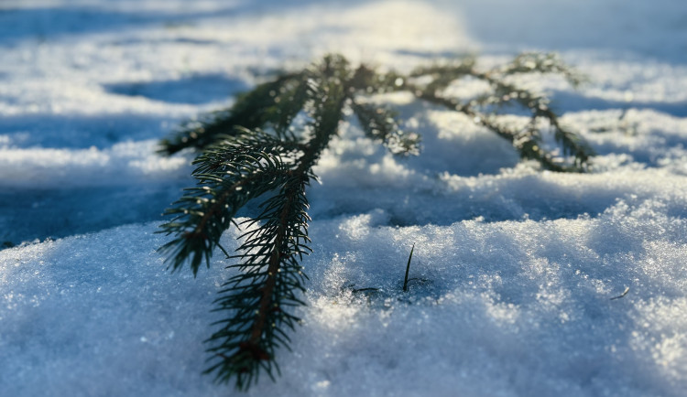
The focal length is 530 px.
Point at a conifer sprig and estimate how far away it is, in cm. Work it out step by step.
Position in the image: (284, 179)
Edge pixels: (170, 267), (555, 59)
Size in the image = sqrt((555 - 170)^2 + (267 - 59)^2) = 438 px
Actual size ≈ 30.0 cm
Depth = focal length * actual size / size in the image = 530 * 30.0 / 438 = 36.3 cm
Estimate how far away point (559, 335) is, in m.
0.307
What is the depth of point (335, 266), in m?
0.360
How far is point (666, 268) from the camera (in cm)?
34.8
